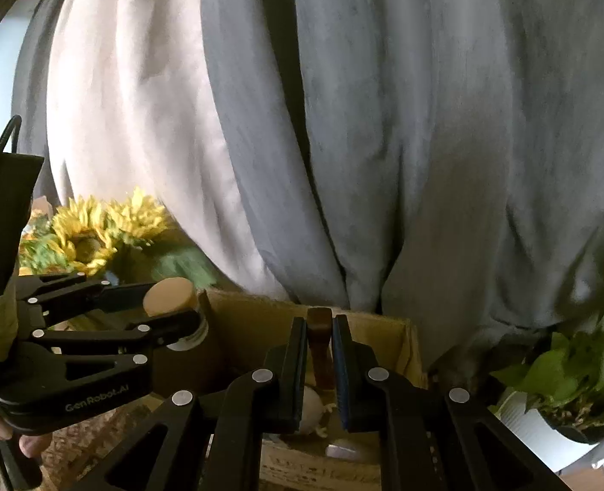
* **3D distance between the surface at (442, 93) and the surface at (475, 247):** 12 centimetres
* **nearest pick (the surface at (420, 292), the surface at (480, 350)):** The surface at (420, 292)
* **depth of the surface at (475, 247):** 18 centimetres
* **further back: the surface at (508, 139) or the surface at (262, 236):** The surface at (262, 236)
